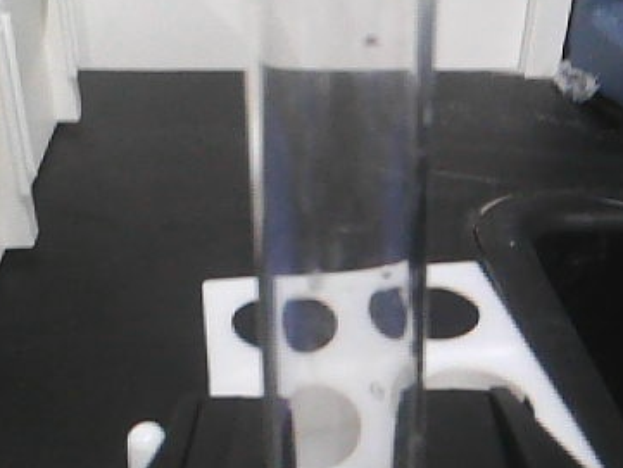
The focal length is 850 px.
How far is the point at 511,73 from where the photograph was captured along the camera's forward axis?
0.602 m

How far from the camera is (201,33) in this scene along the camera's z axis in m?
0.585

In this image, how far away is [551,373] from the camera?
326 millimetres

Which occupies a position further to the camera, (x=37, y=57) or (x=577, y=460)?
(x=37, y=57)

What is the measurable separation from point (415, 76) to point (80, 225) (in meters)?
0.351

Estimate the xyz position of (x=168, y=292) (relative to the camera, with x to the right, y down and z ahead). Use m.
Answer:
(-0.061, 0.025, 0.369)

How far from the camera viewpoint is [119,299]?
0.364m

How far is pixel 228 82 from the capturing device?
578 mm

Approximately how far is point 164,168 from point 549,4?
0.953 feet

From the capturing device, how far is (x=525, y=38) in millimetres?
594

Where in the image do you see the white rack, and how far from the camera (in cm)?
(456,313), 35.2 cm

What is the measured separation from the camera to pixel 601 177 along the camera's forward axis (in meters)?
0.465

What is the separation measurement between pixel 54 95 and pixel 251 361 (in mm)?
240

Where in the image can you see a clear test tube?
(339,234)

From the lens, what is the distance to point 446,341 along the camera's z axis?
13.16 inches

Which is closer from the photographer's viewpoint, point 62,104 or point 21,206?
point 21,206

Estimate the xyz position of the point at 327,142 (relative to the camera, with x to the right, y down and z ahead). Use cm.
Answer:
(0.2, -0.9, 8.5)

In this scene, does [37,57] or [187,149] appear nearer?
[37,57]

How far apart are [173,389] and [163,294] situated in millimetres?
61
